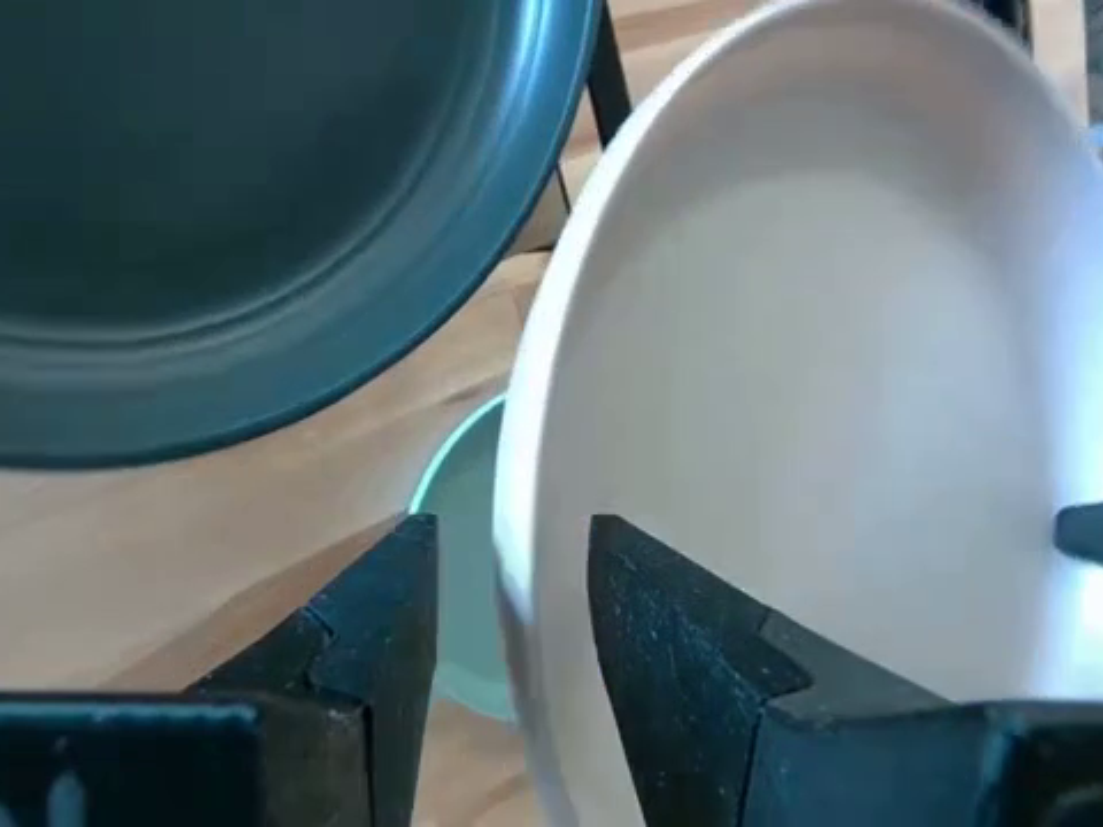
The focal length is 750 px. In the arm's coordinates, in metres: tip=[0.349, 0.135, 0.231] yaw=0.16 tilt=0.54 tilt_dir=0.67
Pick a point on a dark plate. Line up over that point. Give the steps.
Dark plate: at (106, 207)
Where the gripper would land: (523, 549)
Error right in the image ≈ -0.051 m
Error up in the image ≈ 0.056 m
Image right, in the arm's axes = (cos(yaw), sin(yaw)) = (cos(0.16), sin(0.16)) = (0.987, 0.159)
Image up, in the arm's axes = (-sin(yaw), cos(yaw)) = (-0.159, 0.987)
Move = error right · image right + error up · image up = -0.051 · (0.987, 0.159) + 0.056 · (-0.159, 0.987) = (-0.059, 0.047) m
New position = tip + move = (0.349, 0.135) + (-0.059, 0.047) = (0.290, 0.182) m
Length of the move = √((-0.059)² + 0.047²) = 0.075 m
Lined up already (within 0.02 m)? 0.075 ≥ 0.02, so no
